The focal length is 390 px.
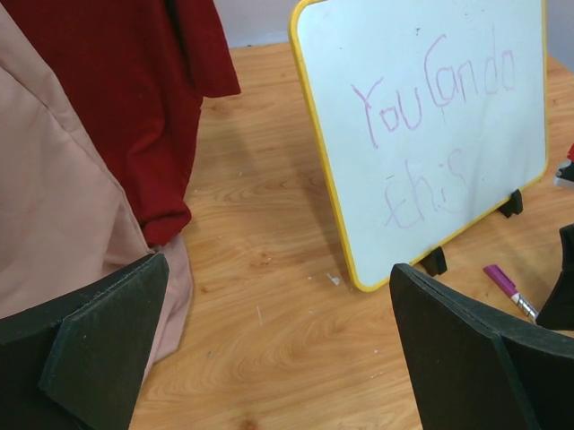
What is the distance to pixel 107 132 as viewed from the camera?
1.273 feet

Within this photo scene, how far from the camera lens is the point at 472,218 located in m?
0.464

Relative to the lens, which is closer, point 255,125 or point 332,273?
point 332,273

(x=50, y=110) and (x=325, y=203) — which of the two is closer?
(x=50, y=110)

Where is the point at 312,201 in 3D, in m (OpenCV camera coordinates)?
(0.032, -0.018, 0.500)

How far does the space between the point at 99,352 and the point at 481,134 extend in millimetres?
456

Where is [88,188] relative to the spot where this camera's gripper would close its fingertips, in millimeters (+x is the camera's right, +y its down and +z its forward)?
(-142, -39, 130)

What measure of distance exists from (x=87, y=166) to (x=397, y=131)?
10.76 inches

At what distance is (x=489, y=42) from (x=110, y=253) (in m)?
0.446

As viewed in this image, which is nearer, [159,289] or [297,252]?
[159,289]

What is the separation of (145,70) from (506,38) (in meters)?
0.387

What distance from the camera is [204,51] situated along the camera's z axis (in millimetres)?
336

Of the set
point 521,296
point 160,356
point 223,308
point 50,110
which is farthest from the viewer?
point 521,296

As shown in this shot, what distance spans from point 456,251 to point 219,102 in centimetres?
40.2

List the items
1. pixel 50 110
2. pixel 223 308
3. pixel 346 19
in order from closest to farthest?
pixel 50 110
pixel 346 19
pixel 223 308

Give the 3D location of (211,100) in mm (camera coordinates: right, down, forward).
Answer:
(-118, -178, 602)

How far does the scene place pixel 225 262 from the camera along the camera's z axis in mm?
436

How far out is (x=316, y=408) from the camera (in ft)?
1.161

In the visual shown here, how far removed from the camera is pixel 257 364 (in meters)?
0.373

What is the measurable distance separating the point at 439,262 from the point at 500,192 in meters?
0.139

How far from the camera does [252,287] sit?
0.421 metres

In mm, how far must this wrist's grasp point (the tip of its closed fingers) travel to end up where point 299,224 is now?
328

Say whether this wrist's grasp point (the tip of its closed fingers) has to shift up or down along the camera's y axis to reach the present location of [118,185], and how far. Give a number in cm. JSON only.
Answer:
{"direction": "up", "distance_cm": 4.4}

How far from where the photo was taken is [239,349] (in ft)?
1.246

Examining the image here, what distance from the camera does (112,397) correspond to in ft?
0.335

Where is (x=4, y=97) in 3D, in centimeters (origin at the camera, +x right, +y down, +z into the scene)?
(-14.8, -6.2, 19.9)

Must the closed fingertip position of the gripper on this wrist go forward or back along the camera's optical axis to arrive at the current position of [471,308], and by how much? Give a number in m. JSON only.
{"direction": "back", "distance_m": 0.053}
